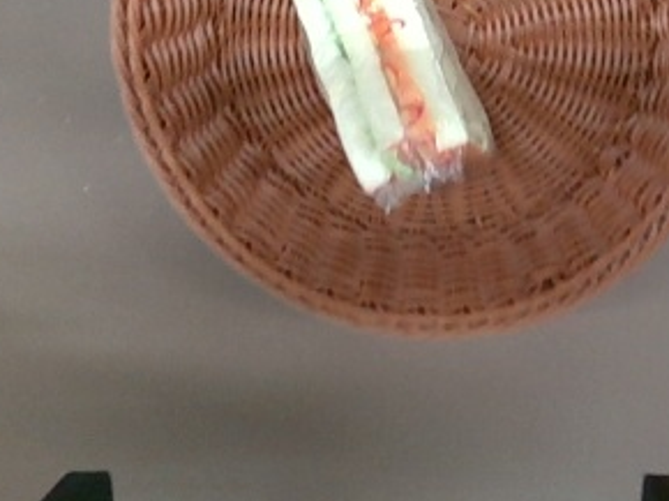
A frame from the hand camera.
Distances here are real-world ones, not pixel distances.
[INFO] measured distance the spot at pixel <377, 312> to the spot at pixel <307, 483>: 16 centimeters.
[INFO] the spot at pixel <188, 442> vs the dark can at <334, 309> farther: Not in the image.
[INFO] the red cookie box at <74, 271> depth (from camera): Not found.
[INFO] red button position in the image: Not in the image.
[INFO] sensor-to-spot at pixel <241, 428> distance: 56 centimeters.
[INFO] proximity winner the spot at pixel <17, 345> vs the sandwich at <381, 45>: The sandwich at <381, 45>.
